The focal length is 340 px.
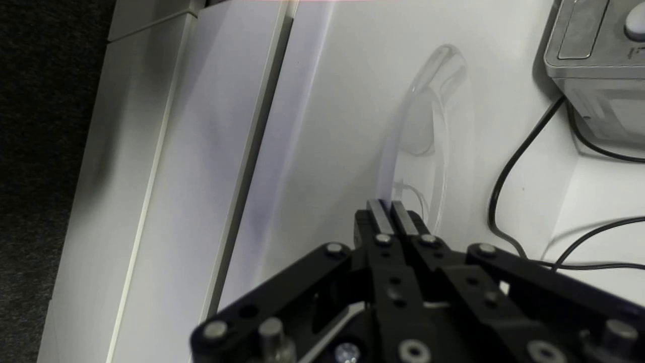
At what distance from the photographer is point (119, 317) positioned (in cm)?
41.4

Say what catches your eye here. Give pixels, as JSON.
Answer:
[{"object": "clear dish", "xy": [421, 145]}]

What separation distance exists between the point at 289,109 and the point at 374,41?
7.0cm

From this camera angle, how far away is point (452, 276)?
0.10 m

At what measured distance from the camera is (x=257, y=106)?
24.3 centimetres

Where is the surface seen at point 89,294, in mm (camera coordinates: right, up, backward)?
(-352, -175, -533)

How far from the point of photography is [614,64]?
12.17 inches

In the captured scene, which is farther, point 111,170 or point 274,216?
point 111,170

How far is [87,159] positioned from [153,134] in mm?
454

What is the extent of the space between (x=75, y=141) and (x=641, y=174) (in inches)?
46.16

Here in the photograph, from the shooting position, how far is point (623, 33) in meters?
0.31

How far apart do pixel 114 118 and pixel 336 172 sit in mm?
535

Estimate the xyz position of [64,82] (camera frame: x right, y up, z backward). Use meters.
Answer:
(-0.620, 0.242, -0.846)

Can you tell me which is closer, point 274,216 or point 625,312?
point 625,312

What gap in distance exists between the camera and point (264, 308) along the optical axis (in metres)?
0.09

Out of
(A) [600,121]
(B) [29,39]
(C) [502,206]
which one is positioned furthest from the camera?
(B) [29,39]

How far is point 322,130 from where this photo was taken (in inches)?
8.19

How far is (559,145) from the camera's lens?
1.615 ft
